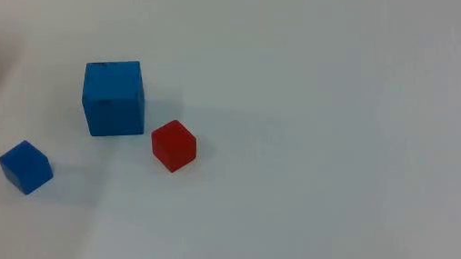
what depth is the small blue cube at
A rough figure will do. About 46 cm.
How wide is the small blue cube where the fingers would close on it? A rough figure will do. About 4 cm.
